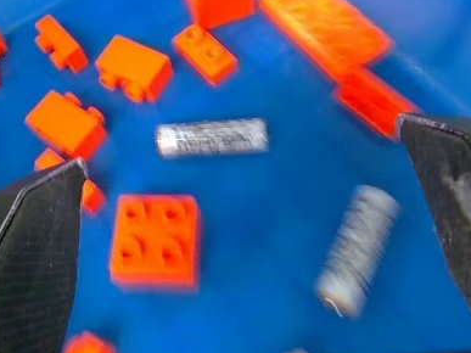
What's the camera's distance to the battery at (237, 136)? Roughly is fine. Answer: Approx. 21 cm.
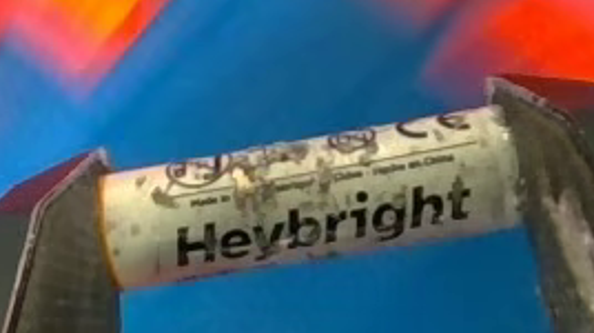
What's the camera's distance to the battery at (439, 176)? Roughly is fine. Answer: Approx. 9 cm.
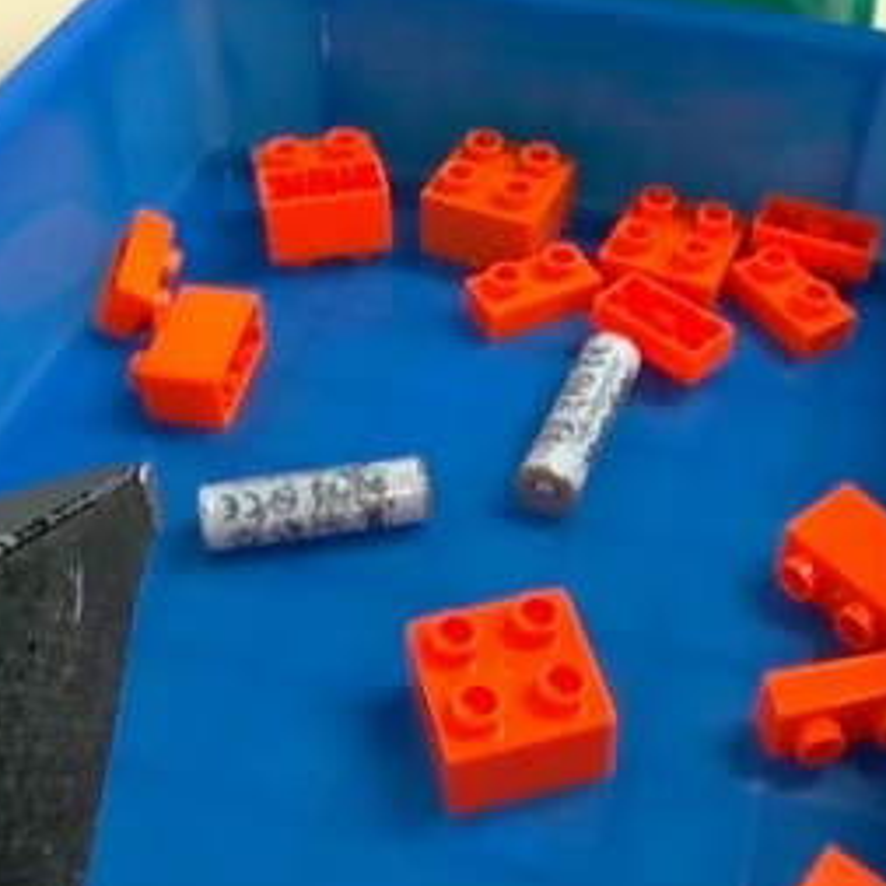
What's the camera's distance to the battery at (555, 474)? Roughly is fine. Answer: Approx. 29 cm.
